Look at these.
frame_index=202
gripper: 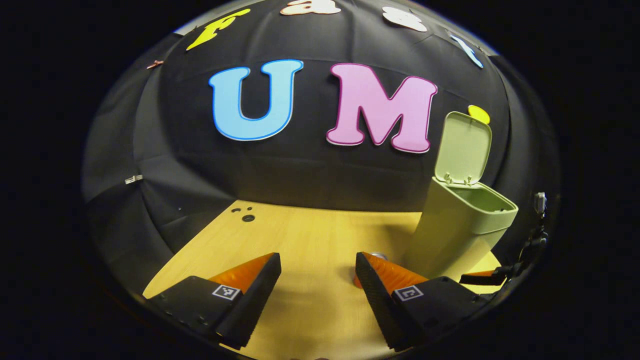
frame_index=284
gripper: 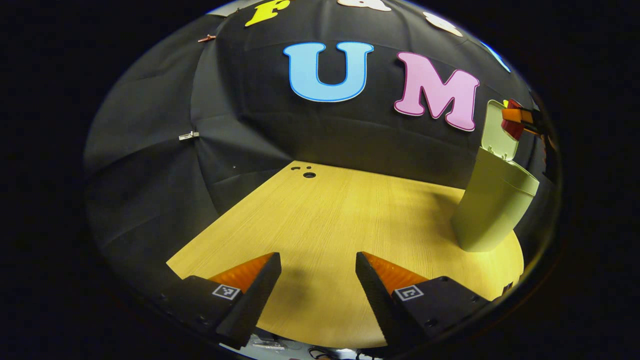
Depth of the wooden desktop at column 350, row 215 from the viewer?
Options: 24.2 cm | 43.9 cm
43.9 cm

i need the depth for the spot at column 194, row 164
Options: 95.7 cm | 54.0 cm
54.0 cm

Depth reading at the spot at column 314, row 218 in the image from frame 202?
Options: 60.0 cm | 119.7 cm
60.0 cm

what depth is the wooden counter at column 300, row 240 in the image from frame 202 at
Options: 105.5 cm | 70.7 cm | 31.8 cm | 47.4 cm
47.4 cm

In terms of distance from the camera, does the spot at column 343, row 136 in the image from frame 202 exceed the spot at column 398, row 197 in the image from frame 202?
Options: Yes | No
No

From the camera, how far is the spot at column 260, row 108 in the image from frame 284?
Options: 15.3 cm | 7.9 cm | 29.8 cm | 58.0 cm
58.0 cm

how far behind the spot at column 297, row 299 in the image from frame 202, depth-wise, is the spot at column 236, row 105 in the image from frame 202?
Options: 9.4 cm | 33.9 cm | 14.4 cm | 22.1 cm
14.4 cm

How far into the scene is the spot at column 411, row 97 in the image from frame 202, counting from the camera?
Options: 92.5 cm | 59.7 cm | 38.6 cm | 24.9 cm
38.6 cm

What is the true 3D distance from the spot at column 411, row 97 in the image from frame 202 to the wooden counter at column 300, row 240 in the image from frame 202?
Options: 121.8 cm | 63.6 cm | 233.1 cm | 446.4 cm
63.6 cm

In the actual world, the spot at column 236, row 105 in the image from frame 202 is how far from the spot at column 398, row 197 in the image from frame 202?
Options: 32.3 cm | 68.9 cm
68.9 cm

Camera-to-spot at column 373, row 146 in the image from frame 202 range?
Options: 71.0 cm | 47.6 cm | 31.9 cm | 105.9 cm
47.6 cm

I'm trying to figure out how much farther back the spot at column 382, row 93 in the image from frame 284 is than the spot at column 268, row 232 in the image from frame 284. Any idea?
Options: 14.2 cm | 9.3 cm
9.3 cm

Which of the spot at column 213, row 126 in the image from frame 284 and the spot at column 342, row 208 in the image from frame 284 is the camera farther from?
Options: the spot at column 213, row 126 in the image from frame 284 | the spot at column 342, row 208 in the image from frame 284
the spot at column 213, row 126 in the image from frame 284

